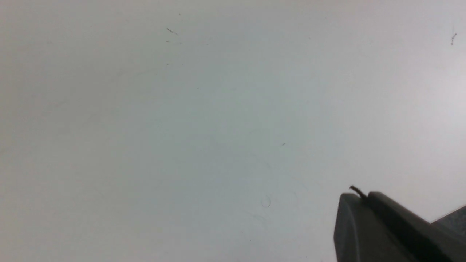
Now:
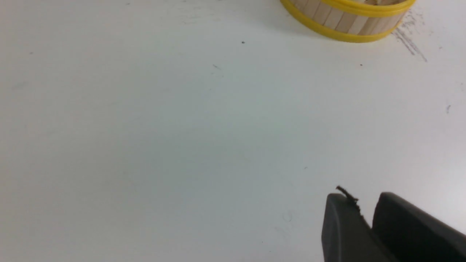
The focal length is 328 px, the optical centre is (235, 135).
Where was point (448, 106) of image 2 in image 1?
[454, 34]
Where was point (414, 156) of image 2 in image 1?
[409, 106]
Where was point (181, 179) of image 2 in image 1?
[152, 175]
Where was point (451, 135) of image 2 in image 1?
[454, 73]
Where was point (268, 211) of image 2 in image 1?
[248, 195]
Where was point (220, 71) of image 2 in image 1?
[178, 34]
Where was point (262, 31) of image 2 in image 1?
out of view
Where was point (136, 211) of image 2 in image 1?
[111, 217]
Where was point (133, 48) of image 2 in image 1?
[71, 21]
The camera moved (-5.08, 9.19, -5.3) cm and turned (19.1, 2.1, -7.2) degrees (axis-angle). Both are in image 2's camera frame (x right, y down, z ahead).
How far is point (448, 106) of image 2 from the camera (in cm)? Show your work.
Same point in image 1: (454, 34)
Lens distortion: small
Corrected for the turn = (454, 34) rotated by (-19.1, -2.1, 7.2) degrees = (434, 173)
Shift in y = 173 - 106 = 67 px
Pixels from centre = 173 - 135 = 38 px
Depth = (focal length · move down - pixels from centre · move ahead) / shift = (328 · 9.19 - 38 · (-5.3)) / 67 = (3014.32 - (-201.4)) / 67 = 3215.72 / 67 = 48.0 cm
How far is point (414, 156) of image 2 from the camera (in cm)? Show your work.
Same point in image 1: (409, 106)
Lens distortion: small
Corrected for the turn = (409, 106) rotated by (-19.1, -2.1, 7.2) degrees = (395, 238)
Shift in y = 238 - 156 = 82 px
Pixels from centre = 238 - 135 = 103 px
Depth = (focal length · move down - pixels from centre · move ahead) / shift = (328 · 9.19 - 103 · (-5.3)) / 82 = (3014.32 - (-545.9)) / 82 = 3560.22 / 82 = 43.4 cm
